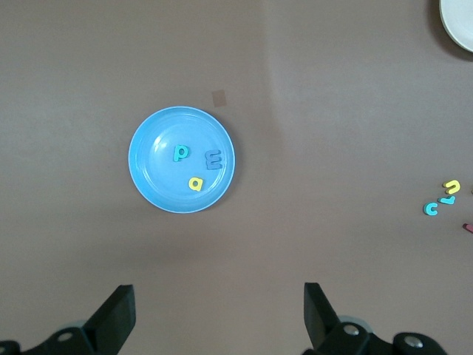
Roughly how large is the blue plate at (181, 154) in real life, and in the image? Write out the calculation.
True span ≈ 19.7 cm
Edges: (181, 106), (181, 212)
Span in the image = 212 - 106 = 106 px
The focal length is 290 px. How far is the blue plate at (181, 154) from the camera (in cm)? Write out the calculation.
Distance = focal length · true span / span in the image = 290 · 19.7 / 106 = 53.9 cm
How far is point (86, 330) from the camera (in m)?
0.113
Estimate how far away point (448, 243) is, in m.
0.558
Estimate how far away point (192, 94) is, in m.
0.539
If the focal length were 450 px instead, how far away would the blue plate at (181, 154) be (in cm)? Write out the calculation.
Distance = focal length · true span / span in the image = 450 · 19.7 / 106 = 83.6 cm
